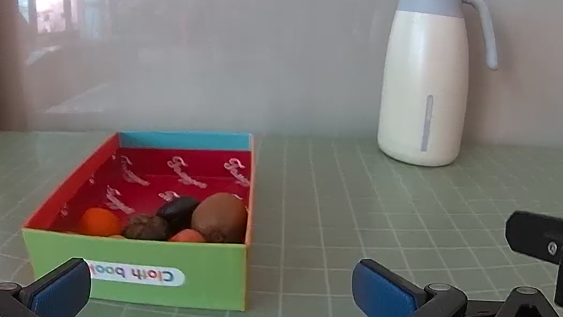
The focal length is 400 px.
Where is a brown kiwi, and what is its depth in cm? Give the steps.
Location: (221, 215)
Edge pixels: (192, 217), (247, 218)
Apparent span = sqrt((247 - 192)^2 + (218 - 217)^2) = 55 px
Real span ≈ 4.5 cm
Depth = focal length * real span / apparent span = 400 * 4.5 / 55 = 32.7 cm
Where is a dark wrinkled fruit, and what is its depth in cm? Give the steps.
Location: (143, 227)
Edge pixels: (125, 226), (168, 228)
Apparent span = sqrt((168 - 125)^2 + (228 - 226)^2) = 43 px
Real span ≈ 3.7 cm
Depth = focal length * real span / apparent span = 400 * 3.7 / 43 = 34.4 cm
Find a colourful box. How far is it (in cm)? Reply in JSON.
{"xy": [135, 171], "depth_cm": 49.4}
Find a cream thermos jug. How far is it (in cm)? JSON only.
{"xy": [424, 94], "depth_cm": 47.8}
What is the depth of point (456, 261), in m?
0.313
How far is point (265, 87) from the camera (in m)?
0.645
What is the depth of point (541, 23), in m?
0.509
